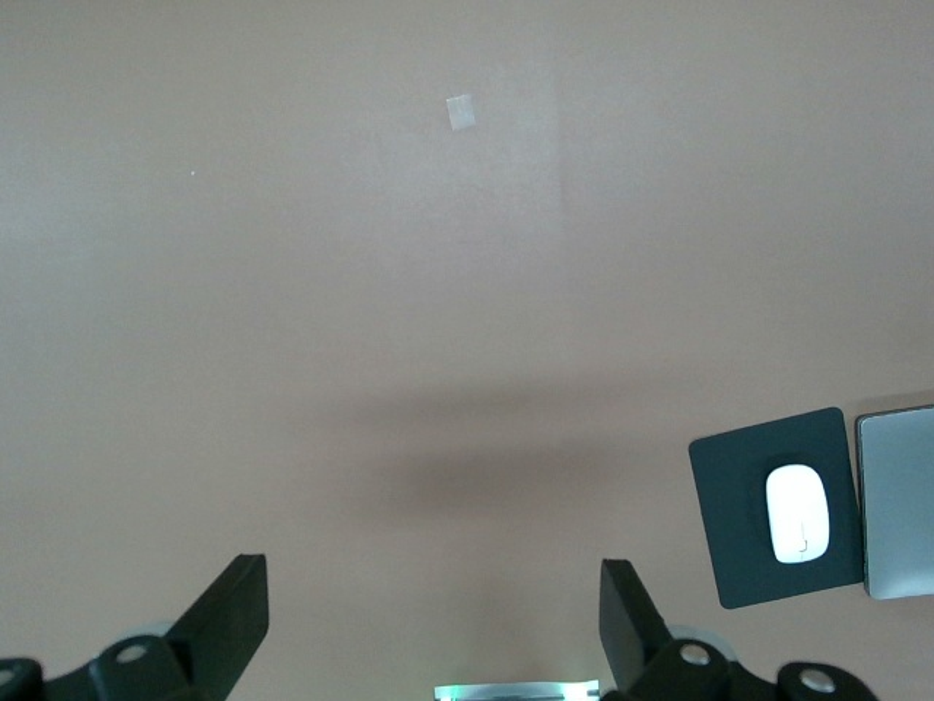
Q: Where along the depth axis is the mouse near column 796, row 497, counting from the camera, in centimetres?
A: Estimated at 58.8 centimetres.
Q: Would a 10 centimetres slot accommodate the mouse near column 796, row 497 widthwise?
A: yep
